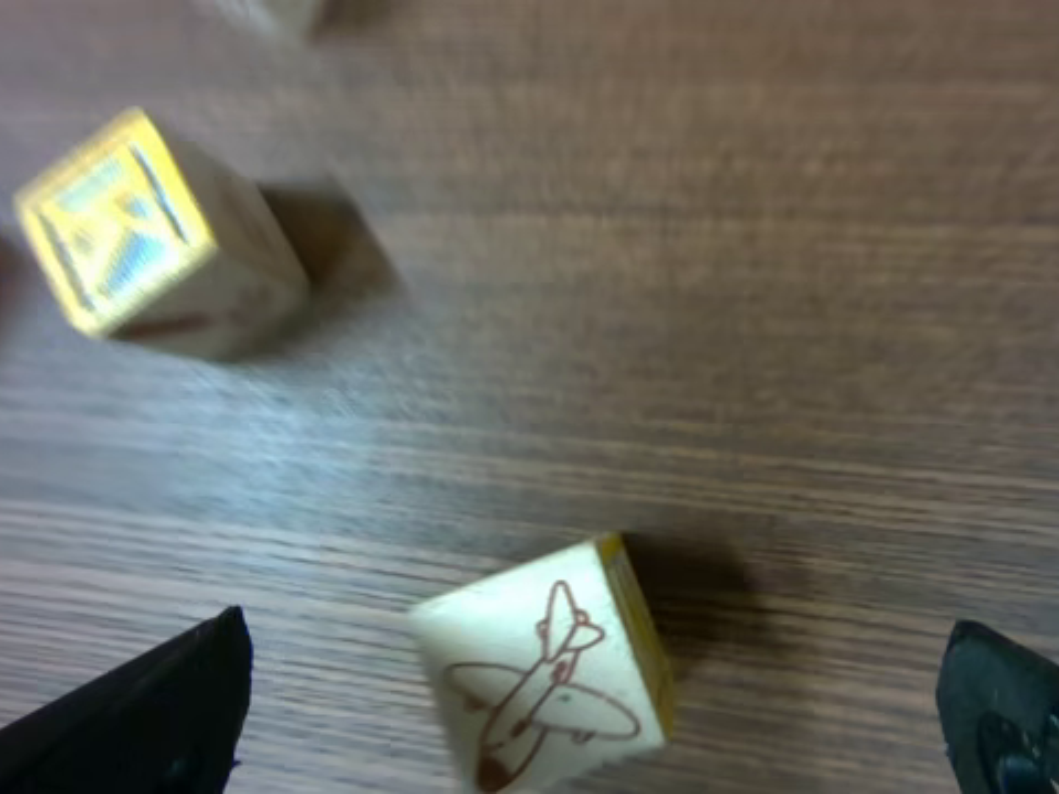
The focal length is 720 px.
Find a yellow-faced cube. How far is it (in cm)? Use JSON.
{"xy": [168, 263], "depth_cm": 12.0}
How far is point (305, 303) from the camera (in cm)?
14.8
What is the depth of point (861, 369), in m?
0.128
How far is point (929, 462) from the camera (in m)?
0.124
